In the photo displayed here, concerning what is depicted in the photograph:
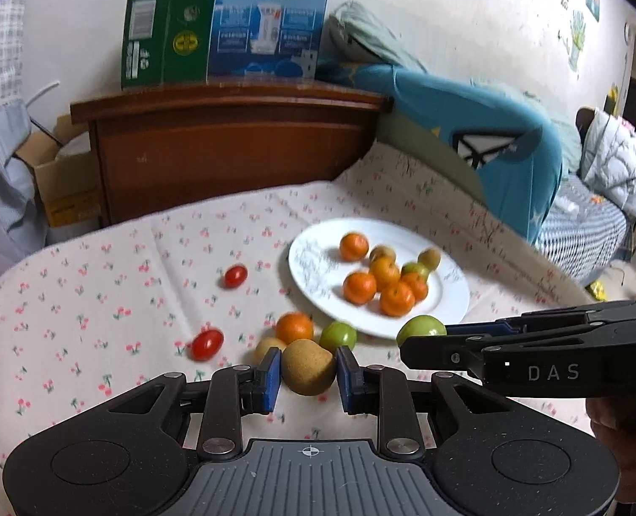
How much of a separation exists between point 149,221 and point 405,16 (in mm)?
984

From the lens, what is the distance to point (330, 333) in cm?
24.3

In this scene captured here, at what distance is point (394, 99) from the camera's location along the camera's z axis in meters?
0.483

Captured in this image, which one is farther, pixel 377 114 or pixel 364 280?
pixel 377 114

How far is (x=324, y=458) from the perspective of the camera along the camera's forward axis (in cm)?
5.3

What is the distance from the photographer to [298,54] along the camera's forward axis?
0.562m

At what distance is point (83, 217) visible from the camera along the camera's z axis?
47.6 cm

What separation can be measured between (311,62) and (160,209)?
431mm

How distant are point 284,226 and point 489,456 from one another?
37.3 cm

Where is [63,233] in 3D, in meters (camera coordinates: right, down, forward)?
(-0.488, -0.056, 0.459)

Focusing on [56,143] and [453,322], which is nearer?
[453,322]

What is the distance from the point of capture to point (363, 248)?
0.351m

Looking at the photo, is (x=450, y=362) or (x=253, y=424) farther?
(x=253, y=424)

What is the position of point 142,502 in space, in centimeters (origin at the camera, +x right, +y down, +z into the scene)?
(-3.1, 4.2, 3.6)

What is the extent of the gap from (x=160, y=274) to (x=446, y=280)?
1.042 feet

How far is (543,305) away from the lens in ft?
1.111

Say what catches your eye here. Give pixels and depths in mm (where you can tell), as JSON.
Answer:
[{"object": "white plate", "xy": [446, 320]}, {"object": "cherry-print tablecloth", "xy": [100, 308], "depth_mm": 244}]

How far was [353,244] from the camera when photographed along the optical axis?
34.7cm
